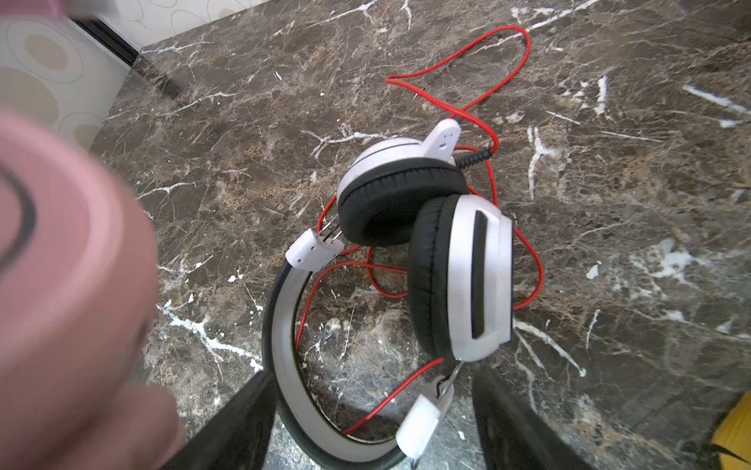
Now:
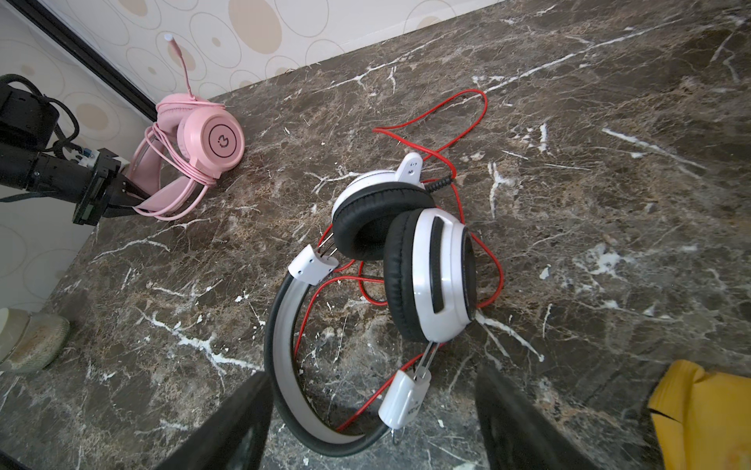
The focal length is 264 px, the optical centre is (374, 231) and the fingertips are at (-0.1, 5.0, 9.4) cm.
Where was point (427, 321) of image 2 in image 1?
[459, 341]
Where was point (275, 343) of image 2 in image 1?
[274, 337]
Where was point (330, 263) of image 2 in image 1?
[335, 247]
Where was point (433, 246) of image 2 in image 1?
[475, 252]
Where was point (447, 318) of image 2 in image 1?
[486, 341]
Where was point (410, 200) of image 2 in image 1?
[440, 183]
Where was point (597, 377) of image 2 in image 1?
[651, 401]
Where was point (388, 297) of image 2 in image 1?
[412, 304]
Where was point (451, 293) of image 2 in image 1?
[495, 316]
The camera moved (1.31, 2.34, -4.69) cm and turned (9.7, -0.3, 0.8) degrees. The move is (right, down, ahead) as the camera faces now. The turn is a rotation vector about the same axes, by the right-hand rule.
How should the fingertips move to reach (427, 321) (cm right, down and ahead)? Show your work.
In image 1: (459, 341)
Lens distortion: small
Corrected for the turn = (459, 341) rotated by (-9.7, 0.3, -0.8) degrees = (470, 397)
Shift in y = 397 - 321 = 76 px
Pixels from centre = 397 - 231 = 166 px
Depth = (focal length × move down - pixels from centre × move ahead) / shift = (264 × 2.34 - 166 × (-4.69)) / 76 = (617.76 - (-778.54)) / 76 = 1396.3 / 76 = 18.4 cm
Right of the camera ≈ 3.7 cm
Down from the camera ≈ 5.9 cm
From the fingertips = (right, down, depth) - fingertips = (3.7, 5.9, 18.4) - (-0.1, 5.0, 9.4) = (3.8, 0.9, 9.0) cm
If I closed now, would that point be between the fingertips? no
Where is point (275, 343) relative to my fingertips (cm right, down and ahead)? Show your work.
In image 1: (274, 337)
Lens distortion: small
Corrected for the turn = (274, 337) rotated by (-9.7, 0.3, -0.8) degrees = (269, 395)
Shift in y = 395 - 343 = 52 px
Pixels from centre = 395 - 231 = 164 px
Depth = (focal length × move down - pixels from centre × move ahead) / shift = (264 × 2.34 - 164 × (-4.69)) / 52 = (617.76 - (-769.16)) / 52 = 1386.92 / 52 = 26.7 cm
Right of the camera ≈ -10.1 cm
Down from the camera ≈ 10.6 cm
From the fingertips = (right, down, depth) - fingertips = (-10.1, 10.6, 26.7) - (-0.1, 5.0, 9.4) = (-10.0, 5.6, 17.3) cm
If I closed now, would that point be between the fingertips? no
